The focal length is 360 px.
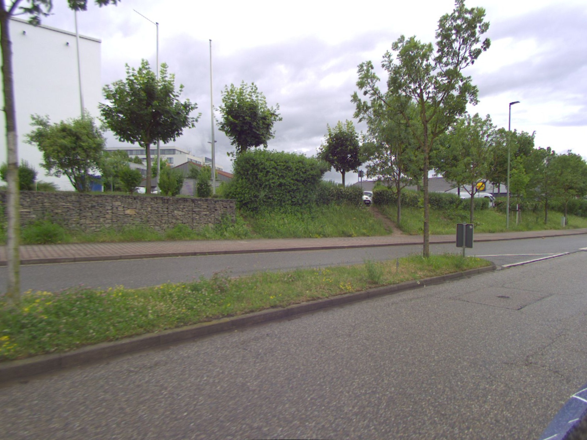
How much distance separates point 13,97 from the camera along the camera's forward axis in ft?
13.4

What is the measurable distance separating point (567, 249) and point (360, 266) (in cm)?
1366

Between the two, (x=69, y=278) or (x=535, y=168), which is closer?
(x=69, y=278)

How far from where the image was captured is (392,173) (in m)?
24.0

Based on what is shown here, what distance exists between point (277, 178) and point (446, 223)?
16.0 m

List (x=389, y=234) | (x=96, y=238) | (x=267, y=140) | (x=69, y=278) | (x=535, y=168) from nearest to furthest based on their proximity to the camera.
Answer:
(x=69, y=278)
(x=96, y=238)
(x=267, y=140)
(x=389, y=234)
(x=535, y=168)

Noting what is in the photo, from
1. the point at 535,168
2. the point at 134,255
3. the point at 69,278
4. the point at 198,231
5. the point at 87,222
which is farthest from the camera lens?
the point at 535,168

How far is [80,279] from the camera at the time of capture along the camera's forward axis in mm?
6623

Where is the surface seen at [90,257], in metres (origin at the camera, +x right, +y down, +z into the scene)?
(-4.85, 0.86, 8.65)

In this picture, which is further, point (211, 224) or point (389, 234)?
point (389, 234)

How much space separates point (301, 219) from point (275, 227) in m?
2.26

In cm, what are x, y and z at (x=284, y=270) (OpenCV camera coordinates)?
(-21, 108, 820)

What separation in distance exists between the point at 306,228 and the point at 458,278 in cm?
905

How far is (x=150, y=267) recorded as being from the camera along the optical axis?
8084mm

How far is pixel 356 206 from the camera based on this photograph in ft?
75.8

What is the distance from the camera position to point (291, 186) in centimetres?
1828

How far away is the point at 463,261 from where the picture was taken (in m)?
9.97

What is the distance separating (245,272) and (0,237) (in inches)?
301

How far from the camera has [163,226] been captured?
539 inches

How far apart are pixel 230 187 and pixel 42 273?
1130cm

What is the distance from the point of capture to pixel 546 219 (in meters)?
44.8

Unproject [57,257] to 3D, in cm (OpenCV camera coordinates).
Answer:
(-537, 83, 825)

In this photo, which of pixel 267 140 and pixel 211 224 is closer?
pixel 211 224
